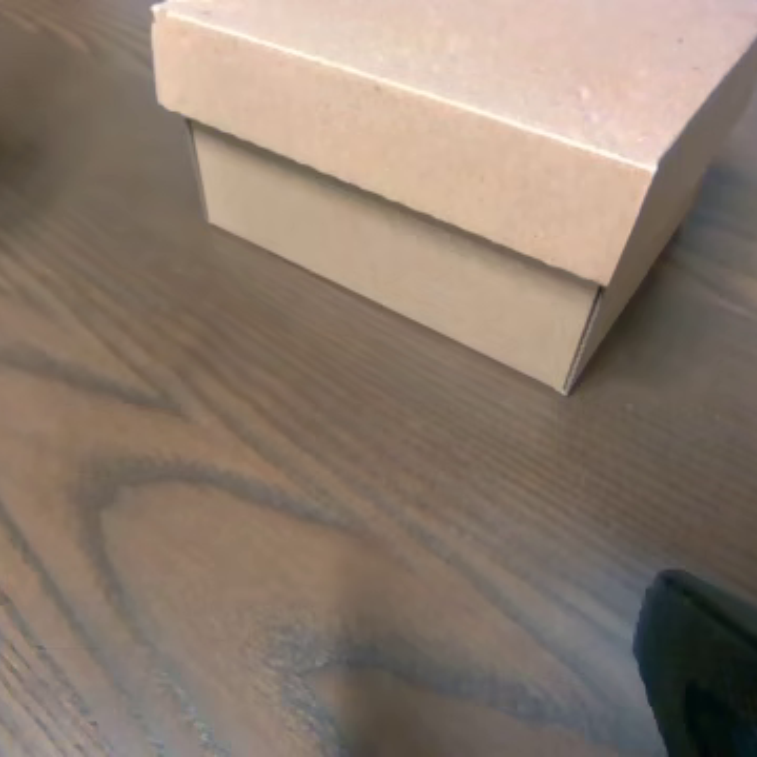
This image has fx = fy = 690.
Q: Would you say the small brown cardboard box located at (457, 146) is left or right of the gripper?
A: right
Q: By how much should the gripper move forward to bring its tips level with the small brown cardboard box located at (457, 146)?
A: 15.4 centimeters
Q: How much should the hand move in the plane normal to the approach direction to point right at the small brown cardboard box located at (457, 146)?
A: 4.6 centimeters to the right and 4.8 centimeters up
